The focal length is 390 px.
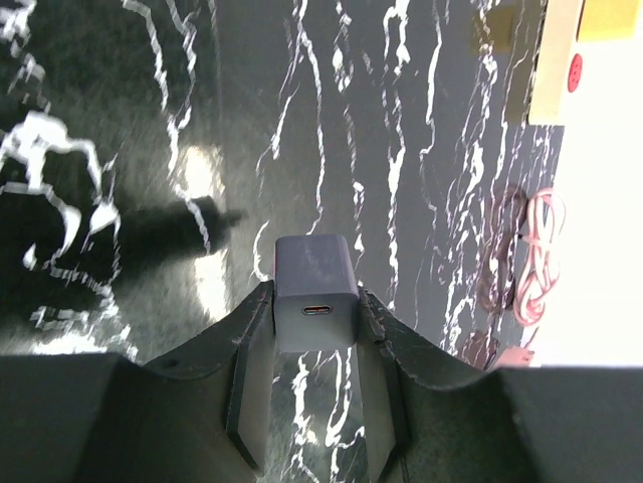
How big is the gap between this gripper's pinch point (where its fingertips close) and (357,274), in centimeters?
10.4

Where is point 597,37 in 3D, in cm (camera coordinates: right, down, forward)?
(25.2, -19.1, 35.6)

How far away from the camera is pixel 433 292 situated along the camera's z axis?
33.7 centimetres

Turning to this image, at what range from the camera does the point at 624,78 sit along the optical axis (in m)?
0.486

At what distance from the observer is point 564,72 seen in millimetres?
372

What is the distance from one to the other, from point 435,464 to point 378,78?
0.700 feet

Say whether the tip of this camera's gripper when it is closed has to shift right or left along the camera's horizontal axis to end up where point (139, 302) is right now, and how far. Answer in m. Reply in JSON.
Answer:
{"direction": "left", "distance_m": 0.069}

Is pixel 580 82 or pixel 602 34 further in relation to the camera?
pixel 580 82

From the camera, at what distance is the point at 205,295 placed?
0.564 ft

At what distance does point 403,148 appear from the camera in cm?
25.3

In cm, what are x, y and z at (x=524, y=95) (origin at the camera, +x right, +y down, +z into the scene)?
(19.8, -14.7, 38.1)

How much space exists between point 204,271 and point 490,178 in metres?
0.299

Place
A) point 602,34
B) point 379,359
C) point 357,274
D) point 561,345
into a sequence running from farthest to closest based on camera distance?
point 561,345, point 602,34, point 357,274, point 379,359

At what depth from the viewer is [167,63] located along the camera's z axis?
0.450 feet

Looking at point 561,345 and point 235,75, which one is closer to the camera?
point 235,75

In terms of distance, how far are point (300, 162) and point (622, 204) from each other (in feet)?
1.718

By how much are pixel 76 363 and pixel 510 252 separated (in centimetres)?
49.5

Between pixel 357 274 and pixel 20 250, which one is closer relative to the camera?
pixel 20 250

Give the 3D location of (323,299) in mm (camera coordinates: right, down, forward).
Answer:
(0, 17, 126)

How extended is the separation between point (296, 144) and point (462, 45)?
6.68 inches

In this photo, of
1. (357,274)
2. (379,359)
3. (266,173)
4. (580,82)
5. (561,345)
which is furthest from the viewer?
(561,345)

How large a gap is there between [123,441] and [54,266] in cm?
12.0

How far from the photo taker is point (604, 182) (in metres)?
0.524

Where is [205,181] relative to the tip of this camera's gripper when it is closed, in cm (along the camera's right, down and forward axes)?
(-4.6, -4.5, 0.9)

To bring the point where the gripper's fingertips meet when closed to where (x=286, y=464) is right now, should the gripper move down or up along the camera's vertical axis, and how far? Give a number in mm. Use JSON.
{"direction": "down", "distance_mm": 118}

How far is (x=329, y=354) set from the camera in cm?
24.9

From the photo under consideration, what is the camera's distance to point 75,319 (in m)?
0.135
